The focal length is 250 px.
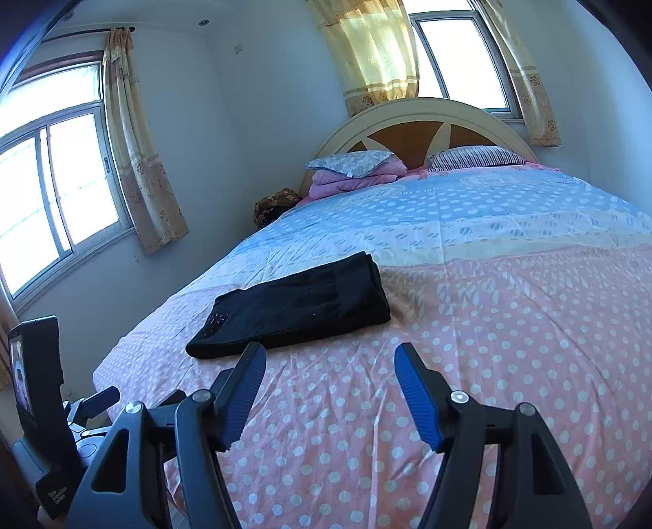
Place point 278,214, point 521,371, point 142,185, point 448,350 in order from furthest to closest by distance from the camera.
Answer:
point 278,214 → point 142,185 → point 448,350 → point 521,371

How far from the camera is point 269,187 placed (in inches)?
80.10

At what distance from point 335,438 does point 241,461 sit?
9.3cm

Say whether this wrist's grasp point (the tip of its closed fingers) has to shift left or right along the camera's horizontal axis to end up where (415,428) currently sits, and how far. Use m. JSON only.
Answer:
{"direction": "right", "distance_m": 0.070}

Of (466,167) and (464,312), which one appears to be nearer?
(464,312)

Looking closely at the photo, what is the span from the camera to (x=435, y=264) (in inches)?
15.67

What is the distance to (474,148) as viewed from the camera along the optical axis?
1.204 metres

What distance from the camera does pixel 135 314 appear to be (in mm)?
1133

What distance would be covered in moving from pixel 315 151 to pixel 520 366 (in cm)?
197.6

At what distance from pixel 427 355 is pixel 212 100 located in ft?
8.058

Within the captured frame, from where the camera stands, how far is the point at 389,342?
274 millimetres

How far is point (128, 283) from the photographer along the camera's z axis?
43.91 inches

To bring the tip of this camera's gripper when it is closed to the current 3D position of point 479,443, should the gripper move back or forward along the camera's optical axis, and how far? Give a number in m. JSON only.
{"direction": "back", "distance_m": 0.078}

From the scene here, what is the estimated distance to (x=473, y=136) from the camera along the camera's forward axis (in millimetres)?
1311

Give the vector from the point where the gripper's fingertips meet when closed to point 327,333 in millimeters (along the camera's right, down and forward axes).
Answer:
(-2, 31, 183)

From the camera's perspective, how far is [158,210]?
1164mm

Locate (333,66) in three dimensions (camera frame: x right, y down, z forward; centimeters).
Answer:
(3.9, -164.2, 140.3)

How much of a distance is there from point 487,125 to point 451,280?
5.474ft

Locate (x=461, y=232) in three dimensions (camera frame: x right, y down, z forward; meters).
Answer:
(0.281, -0.100, 0.470)

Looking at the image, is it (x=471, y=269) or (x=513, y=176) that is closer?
(x=471, y=269)

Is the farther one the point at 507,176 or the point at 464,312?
the point at 507,176

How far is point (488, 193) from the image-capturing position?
2.211 ft

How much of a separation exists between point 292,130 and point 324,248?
1.643 metres

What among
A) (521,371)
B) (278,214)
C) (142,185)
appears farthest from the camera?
(278,214)

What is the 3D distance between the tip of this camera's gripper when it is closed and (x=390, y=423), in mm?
113

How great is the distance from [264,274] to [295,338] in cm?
31.0

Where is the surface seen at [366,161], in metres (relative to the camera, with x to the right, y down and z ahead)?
(0.211, -0.663, 1.281)
